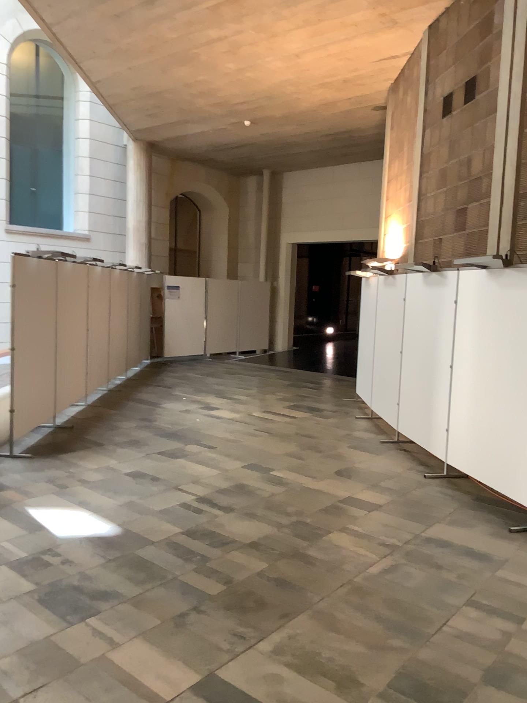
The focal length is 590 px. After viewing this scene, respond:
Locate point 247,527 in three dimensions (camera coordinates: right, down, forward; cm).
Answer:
(-11, 129, 412)

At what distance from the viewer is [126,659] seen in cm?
265

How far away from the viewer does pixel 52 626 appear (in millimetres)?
2869

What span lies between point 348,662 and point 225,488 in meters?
2.28

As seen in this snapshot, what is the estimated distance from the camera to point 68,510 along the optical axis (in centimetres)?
428

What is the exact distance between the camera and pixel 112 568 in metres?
3.47

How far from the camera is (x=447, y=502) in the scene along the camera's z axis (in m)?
4.78

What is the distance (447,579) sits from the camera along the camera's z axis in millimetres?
3500

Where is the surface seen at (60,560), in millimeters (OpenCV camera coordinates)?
(-1216, 1302, 3539)

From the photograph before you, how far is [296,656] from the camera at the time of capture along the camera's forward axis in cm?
273

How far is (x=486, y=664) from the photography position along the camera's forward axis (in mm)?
2713

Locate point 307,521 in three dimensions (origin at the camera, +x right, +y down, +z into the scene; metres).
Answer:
(0.33, 1.29, 4.27)

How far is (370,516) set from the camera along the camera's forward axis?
14.5 ft

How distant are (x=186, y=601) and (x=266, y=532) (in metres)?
1.01
